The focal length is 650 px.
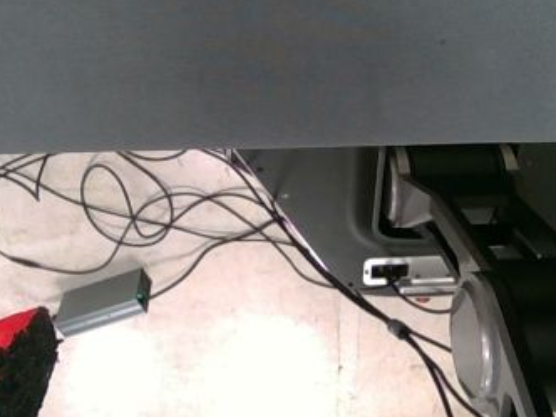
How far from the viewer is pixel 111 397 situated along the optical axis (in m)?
1.613

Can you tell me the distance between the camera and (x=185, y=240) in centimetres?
133.2

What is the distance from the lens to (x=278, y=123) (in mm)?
238

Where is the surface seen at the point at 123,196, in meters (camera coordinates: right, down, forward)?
(-0.302, -0.023, 1.266)

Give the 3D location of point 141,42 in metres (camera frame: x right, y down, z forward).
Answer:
(-0.046, -0.056, 0.217)

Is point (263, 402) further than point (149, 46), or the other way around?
point (263, 402)

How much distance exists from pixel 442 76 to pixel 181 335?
4.362ft

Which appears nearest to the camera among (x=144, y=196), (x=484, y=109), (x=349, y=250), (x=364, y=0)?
(x=364, y=0)

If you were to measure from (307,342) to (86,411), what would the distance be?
602 mm

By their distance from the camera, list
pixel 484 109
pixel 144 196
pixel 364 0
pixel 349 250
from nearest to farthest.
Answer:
pixel 364 0, pixel 484 109, pixel 349 250, pixel 144 196

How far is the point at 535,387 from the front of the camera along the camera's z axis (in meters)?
0.471

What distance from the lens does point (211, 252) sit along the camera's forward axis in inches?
52.69

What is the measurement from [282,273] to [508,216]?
2.151ft

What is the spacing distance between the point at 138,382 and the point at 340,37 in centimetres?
148.9

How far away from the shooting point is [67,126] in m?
0.235

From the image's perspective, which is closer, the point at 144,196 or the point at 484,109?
the point at 484,109

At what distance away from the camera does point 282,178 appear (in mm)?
912

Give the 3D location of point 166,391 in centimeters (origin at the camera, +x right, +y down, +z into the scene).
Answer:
(-27.2, 44.5, 160.2)

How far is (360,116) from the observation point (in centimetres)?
23.8

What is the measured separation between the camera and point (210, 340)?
58.89 inches

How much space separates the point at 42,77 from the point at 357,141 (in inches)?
4.53

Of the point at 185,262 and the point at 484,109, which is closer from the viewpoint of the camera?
the point at 484,109

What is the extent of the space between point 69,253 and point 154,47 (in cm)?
120.8
